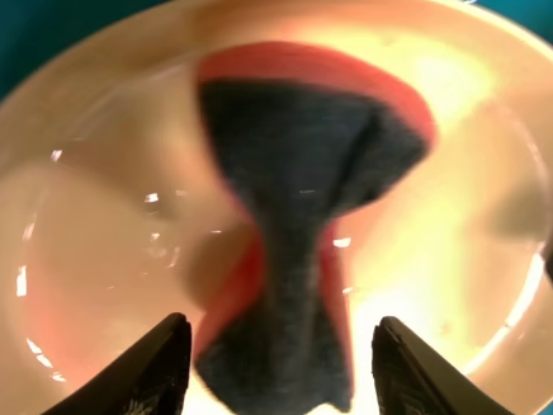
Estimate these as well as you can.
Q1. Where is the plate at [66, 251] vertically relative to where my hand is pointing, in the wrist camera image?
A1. Looks like 0.006 metres up.

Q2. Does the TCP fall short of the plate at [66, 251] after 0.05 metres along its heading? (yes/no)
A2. no

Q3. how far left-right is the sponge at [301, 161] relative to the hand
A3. 0.004 metres right, approximately.

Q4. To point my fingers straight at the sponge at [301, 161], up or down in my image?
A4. Looks like up.

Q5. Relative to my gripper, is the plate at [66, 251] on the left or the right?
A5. Left, no doubt.

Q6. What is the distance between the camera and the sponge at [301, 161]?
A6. Maybe 0.077 metres.

